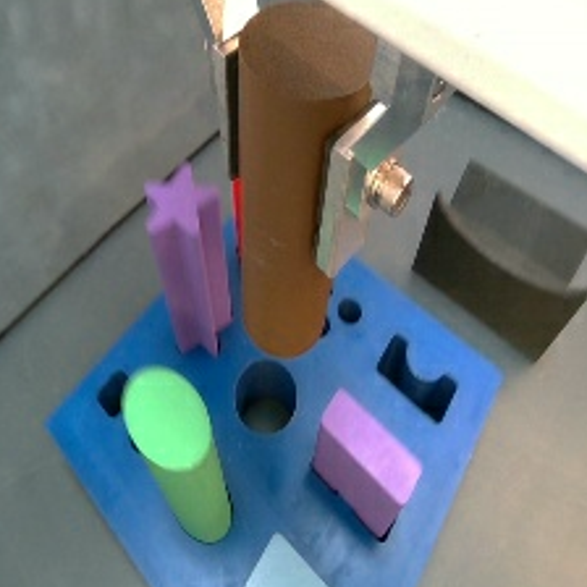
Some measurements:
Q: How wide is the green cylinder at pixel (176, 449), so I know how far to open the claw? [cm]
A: about 2.7 cm
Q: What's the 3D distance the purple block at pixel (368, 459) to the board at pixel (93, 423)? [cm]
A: about 18.2 cm
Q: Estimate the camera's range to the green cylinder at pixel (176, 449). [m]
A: about 0.166 m
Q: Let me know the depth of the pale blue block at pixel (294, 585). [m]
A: about 0.185 m
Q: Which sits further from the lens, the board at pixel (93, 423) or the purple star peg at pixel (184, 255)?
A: the board
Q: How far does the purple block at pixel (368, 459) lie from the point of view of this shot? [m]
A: about 0.213 m
